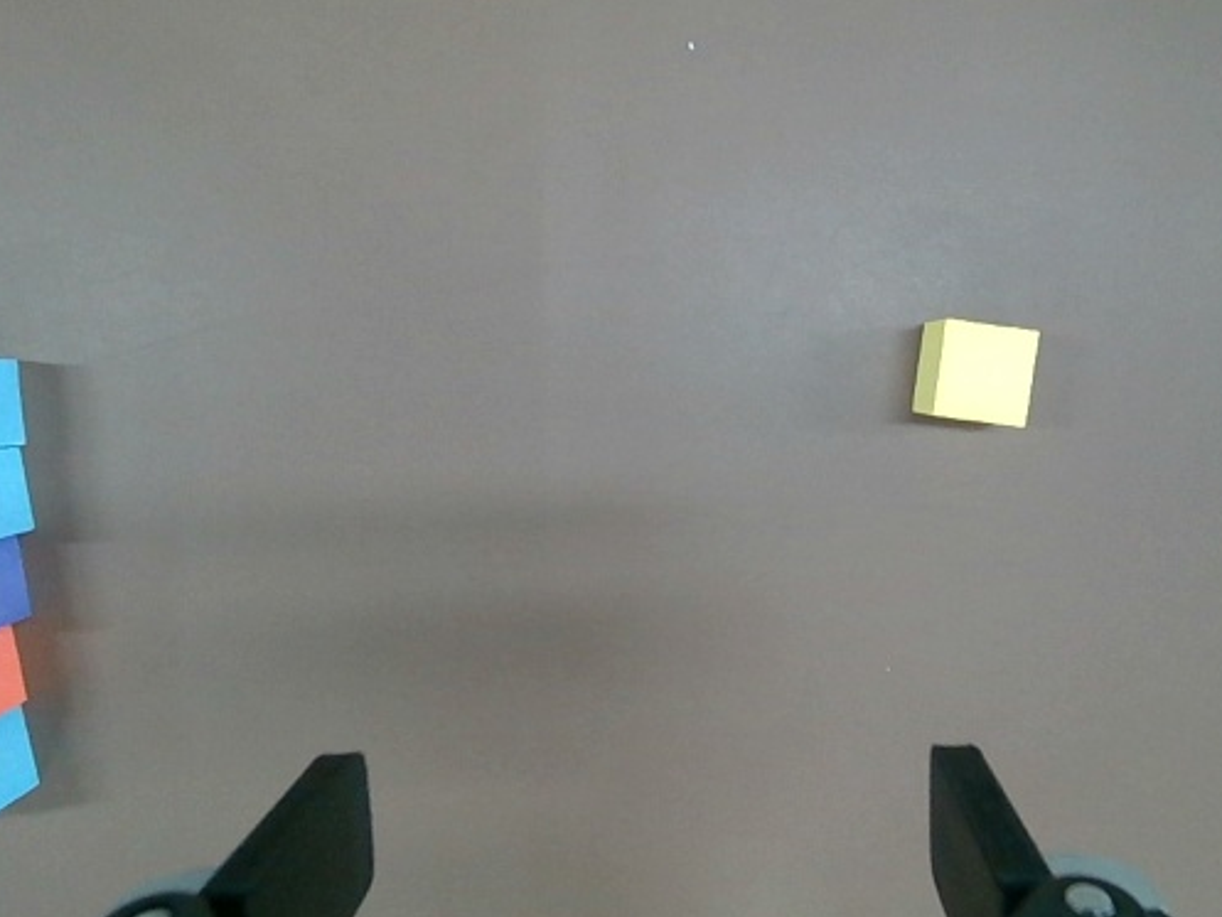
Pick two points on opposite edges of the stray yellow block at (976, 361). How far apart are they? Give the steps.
Real size ≈ 6.0 cm
Edges: (968, 420), (982, 325)
Apparent size = sqrt((982 - 968)^2 + (420 - 325)^2) = 96 px
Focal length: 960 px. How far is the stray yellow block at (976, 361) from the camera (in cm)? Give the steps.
Distance = focal length * real size / apparent size = 960 * 6.0 / 96 = 60.0 cm
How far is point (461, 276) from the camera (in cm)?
64.6
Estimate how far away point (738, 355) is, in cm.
65.3
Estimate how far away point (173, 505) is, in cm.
65.4
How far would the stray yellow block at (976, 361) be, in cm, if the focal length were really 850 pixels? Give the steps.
Distance = focal length * real size / apparent size = 850 * 6.0 / 96 = 53.1 cm
